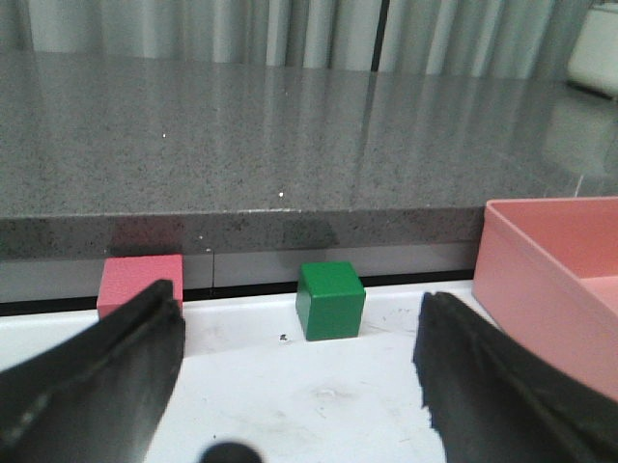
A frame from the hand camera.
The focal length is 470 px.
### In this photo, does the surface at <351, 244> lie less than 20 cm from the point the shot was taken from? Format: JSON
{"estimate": false}

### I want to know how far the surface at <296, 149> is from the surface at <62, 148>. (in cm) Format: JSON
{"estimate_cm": 25.1}

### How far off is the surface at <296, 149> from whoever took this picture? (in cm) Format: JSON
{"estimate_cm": 56.3}

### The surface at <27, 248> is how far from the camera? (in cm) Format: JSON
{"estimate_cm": 38.4}

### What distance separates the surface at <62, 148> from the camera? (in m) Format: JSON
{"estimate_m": 0.496}

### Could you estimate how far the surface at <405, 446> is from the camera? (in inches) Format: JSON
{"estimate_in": 13.2}

